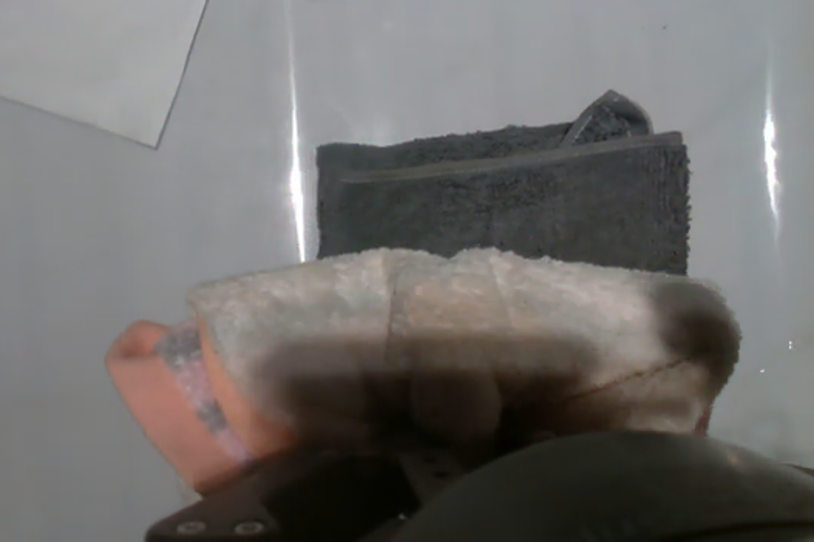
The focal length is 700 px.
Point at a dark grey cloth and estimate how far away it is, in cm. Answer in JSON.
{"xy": [564, 192], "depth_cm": 35.4}
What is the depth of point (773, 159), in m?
0.402
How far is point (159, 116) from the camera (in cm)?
39.0
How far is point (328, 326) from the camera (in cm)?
15.6
